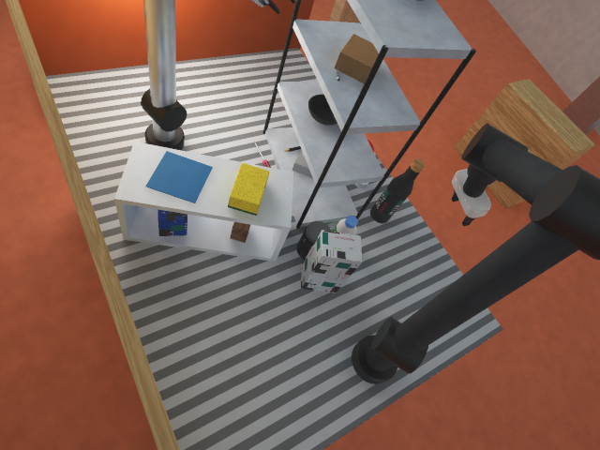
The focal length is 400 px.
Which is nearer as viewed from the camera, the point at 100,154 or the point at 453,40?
the point at 453,40

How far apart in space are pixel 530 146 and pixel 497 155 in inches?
65.85

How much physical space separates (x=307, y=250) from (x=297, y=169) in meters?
0.270

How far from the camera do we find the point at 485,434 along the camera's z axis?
1584 mm

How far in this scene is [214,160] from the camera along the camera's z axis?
2.938ft

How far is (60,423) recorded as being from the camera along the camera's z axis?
4.114ft

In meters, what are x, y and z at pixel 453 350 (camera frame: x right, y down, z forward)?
(0.380, 0.310, 0.988)

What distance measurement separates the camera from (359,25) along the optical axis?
0.966m

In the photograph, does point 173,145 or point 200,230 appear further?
point 173,145

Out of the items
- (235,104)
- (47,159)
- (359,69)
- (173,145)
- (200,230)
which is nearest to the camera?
(359,69)

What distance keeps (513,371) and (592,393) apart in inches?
16.01

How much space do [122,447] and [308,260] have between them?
0.913 m

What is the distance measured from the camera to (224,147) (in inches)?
44.83

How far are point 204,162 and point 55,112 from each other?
319 mm

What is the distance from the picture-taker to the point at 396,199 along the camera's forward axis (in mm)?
1045

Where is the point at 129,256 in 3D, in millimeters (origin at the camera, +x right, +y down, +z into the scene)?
(-385, 71, 902)

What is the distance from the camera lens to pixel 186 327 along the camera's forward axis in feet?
2.795

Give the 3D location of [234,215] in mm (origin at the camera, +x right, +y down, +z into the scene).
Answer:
(-136, -21, 835)

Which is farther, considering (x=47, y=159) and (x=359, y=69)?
(x=47, y=159)

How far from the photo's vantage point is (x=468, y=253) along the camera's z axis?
2058mm

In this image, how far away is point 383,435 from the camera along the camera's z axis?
4.868 feet

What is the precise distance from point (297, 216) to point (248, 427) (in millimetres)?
510

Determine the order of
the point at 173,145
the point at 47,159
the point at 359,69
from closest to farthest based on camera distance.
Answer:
the point at 359,69 → the point at 173,145 → the point at 47,159
